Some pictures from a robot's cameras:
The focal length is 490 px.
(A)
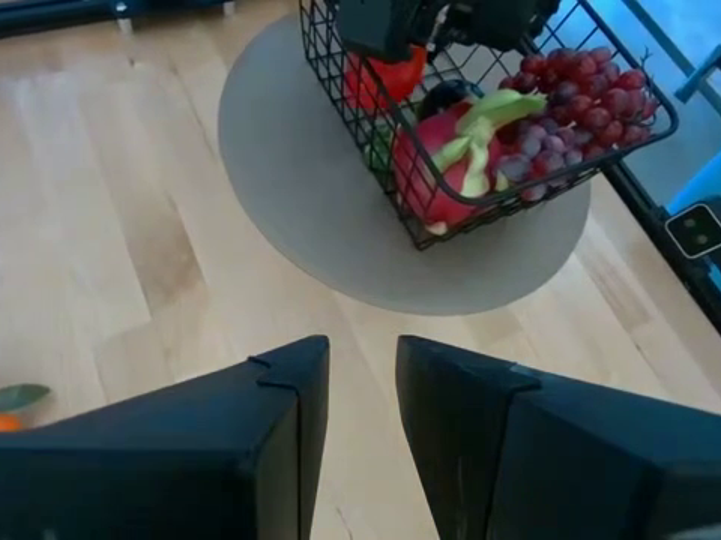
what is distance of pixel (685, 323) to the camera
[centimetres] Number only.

47.4

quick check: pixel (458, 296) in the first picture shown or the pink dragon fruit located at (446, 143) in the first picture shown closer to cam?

pink dragon fruit located at (446, 143) in the first picture shown

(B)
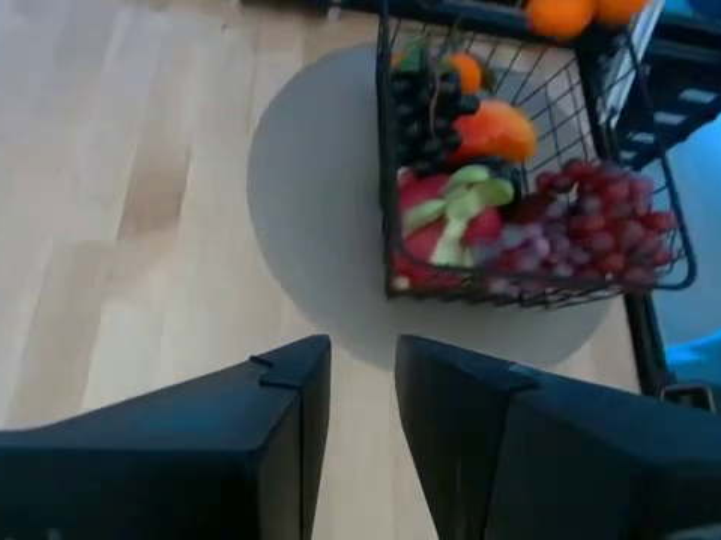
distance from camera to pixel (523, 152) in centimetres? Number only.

47.8

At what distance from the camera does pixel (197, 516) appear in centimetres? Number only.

3.7

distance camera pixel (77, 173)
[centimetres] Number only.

40.5

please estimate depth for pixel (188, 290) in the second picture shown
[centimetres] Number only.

38.9

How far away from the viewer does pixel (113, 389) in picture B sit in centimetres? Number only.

34.4

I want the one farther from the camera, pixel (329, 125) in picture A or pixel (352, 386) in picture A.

pixel (329, 125) in picture A

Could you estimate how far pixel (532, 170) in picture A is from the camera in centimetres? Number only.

35.6

